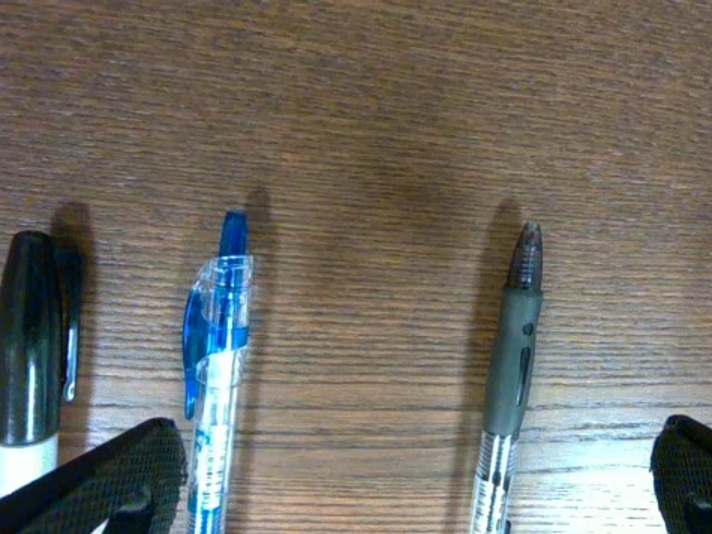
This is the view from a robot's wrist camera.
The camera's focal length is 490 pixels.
Q1. Going by the photo, to move the grey pen near 513,350 to where the blue pen near 221,294 is, would you go right or left?
A1. Left

Q2. which vertical way in the frame should the gripper move to line up with the blue pen near 221,294?
A2. Up

Q3. Does forward motion of 1 centimetre put the gripper's fingertips on the far side of the point level with the grey pen near 513,350?
A3. No

